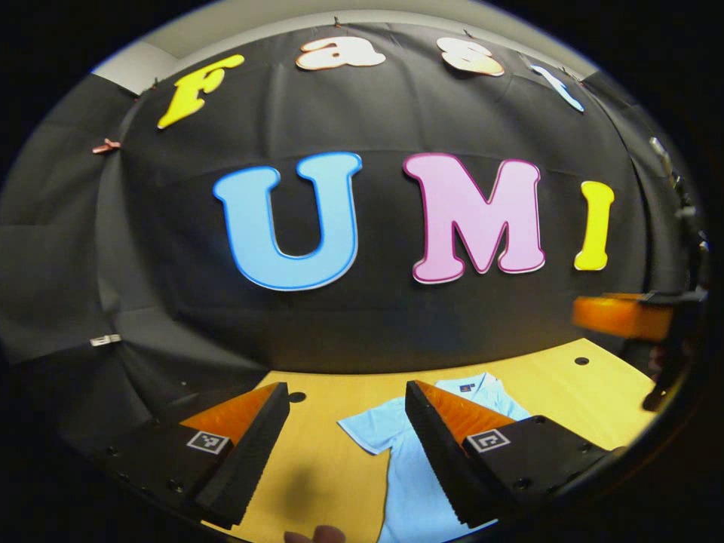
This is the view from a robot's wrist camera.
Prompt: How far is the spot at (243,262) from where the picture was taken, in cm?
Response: About 52.3 cm.

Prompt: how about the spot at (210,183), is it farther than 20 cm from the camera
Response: Yes

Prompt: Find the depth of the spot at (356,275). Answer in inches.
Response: The spot at (356,275) sits about 20.9 in away.

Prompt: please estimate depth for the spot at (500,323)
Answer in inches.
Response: I'd say 21.8 in.

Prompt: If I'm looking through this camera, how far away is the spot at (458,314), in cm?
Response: About 55.1 cm.

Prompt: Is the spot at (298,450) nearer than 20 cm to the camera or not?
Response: No

